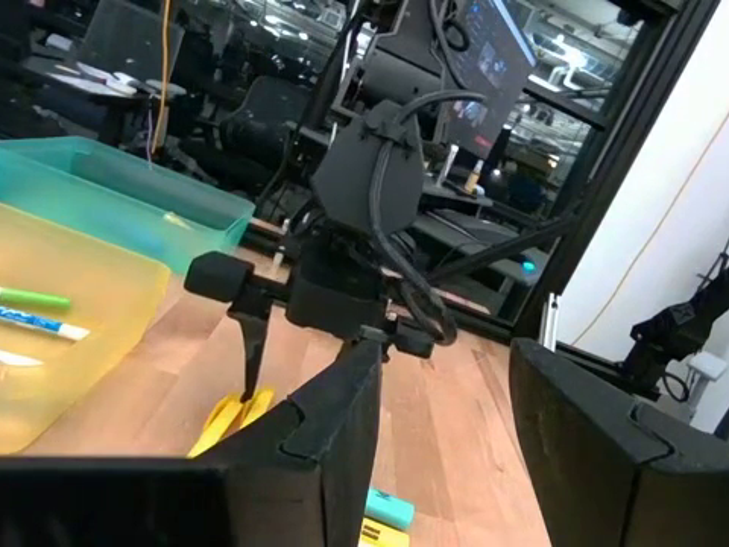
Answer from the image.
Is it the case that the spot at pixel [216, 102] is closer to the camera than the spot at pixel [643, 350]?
no

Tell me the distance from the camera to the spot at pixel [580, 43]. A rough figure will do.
Looks like 3.3 m.

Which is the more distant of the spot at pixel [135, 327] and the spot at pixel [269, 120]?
Looks like the spot at pixel [269, 120].

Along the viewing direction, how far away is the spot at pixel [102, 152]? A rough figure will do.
0.7 m.

